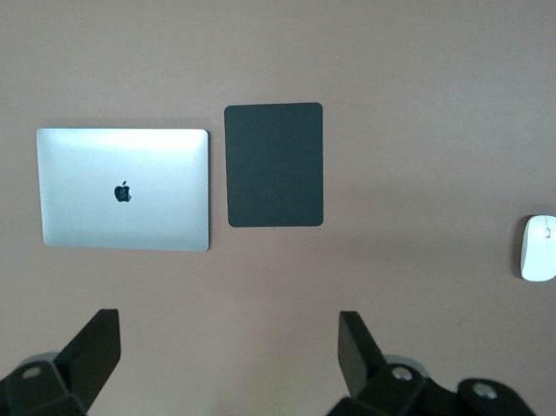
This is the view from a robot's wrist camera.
Question: Of the silver laptop near column 119, row 187 and the mouse near column 539, row 253, how many sit further left in the photo than the mouse near column 539, row 253: none or one?
Answer: One.

Question: In a pixel editor, which arrow, left or right, would you hold to drag a marker placed on the mouse near column 539, row 253 over to the silver laptop near column 119, row 187?
Answer: Left.

Question: If this picture were rotated 90 degrees counterclockwise, which of the silver laptop near column 119, row 187 or the mouse near column 539, row 253 would be further left?
Answer: The silver laptop.

